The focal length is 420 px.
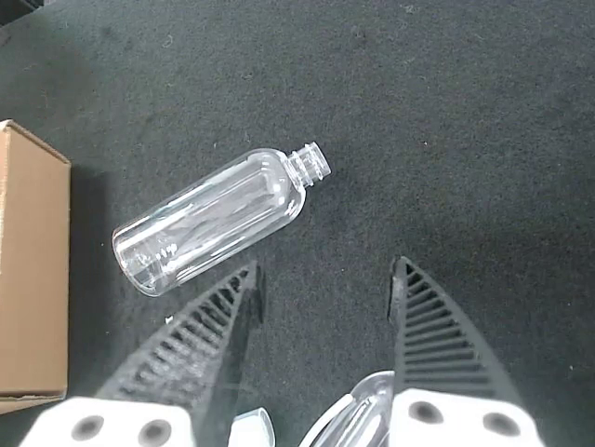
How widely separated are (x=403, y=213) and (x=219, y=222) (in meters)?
0.094

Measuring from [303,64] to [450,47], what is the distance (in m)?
0.089

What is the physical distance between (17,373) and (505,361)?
22.5cm

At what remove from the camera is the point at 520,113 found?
22.2cm

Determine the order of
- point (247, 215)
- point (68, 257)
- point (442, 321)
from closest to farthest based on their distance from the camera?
point (442, 321)
point (247, 215)
point (68, 257)

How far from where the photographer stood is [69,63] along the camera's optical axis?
333 mm

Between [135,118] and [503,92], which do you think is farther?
[135,118]

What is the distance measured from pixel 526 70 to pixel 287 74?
13.7cm

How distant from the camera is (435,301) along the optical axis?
0.107 metres

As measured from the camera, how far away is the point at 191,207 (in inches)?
8.03

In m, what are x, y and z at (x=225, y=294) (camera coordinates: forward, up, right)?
(0.122, -0.022, -0.020)

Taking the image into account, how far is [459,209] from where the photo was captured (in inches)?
8.29

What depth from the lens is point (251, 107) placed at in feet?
0.882

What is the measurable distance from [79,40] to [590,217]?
1.216 ft

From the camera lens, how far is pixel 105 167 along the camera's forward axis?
0.283 m

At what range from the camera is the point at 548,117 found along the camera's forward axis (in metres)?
0.217

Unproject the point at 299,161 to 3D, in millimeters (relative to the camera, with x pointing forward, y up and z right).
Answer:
(209, 28, 4)

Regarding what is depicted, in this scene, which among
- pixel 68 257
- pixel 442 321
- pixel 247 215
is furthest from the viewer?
pixel 68 257

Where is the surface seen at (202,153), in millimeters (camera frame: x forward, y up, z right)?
(265, 40, -57)

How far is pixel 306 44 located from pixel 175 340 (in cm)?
23.0

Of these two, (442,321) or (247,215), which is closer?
(442,321)

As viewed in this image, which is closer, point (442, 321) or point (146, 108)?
point (442, 321)

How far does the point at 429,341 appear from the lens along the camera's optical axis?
9.5 centimetres
